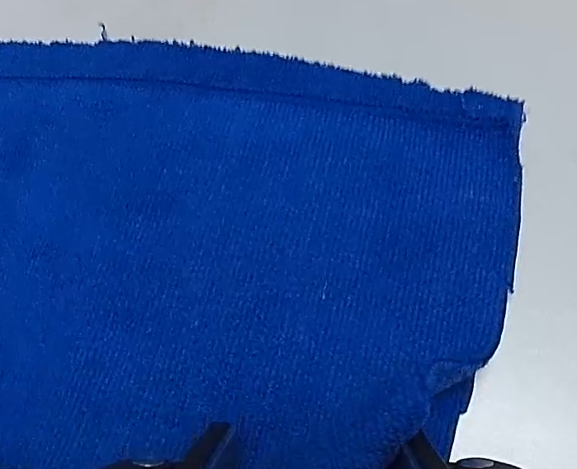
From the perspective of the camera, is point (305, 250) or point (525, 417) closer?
point (525, 417)

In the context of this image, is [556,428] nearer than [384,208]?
Yes

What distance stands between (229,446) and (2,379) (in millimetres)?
101

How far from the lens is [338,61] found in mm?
234

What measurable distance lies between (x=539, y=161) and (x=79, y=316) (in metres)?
0.17

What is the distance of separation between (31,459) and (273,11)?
7.71 inches

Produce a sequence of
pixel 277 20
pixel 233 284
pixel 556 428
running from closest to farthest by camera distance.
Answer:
pixel 556 428 → pixel 233 284 → pixel 277 20

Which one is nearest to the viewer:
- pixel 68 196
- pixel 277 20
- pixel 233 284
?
pixel 233 284

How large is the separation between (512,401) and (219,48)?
172mm

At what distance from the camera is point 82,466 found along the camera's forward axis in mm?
165

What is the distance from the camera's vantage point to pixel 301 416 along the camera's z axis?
0.567ft

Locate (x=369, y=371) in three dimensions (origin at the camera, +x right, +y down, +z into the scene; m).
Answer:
(0.024, 0.040, 0.177)

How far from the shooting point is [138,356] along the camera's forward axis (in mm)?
185

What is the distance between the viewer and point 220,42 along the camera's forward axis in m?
0.24

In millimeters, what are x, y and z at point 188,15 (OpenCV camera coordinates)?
(-43, -95, 254)

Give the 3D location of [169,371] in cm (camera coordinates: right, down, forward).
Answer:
(-3.6, 4.1, 18.2)

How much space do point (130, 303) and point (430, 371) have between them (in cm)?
9.6

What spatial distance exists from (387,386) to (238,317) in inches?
1.97

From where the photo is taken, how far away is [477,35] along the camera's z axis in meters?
0.24

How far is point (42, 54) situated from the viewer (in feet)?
0.83

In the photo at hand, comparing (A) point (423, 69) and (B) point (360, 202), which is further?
(A) point (423, 69)

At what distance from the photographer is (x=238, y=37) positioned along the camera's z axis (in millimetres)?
245

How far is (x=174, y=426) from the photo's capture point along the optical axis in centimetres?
17.4
